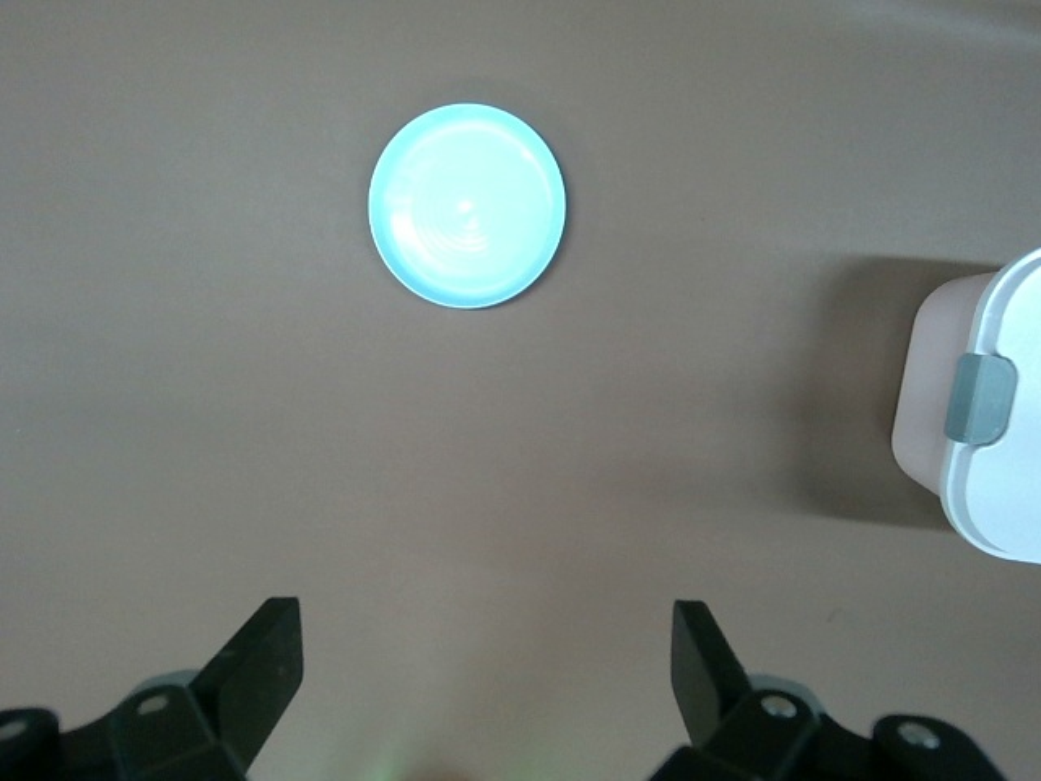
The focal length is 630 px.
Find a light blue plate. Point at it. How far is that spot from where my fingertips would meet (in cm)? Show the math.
Where the fingertips would meet: at (486, 635), depth ≈ 16.4 cm
Light blue plate: at (467, 207), depth ≈ 59.9 cm
Forward = object depth − fingertip depth = 59.9 − 16.4 = 43.5 cm
Right of the fingertips ≈ -4.5 cm
Down from the fingertips ≈ -24.3 cm
Straight-line distance = √(forward² + right² + down²) = √(43.5² + (-4.5)² + (-24.3)²) = 50.0 cm
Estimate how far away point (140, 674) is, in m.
0.708
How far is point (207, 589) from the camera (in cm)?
68.6
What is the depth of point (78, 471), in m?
0.674
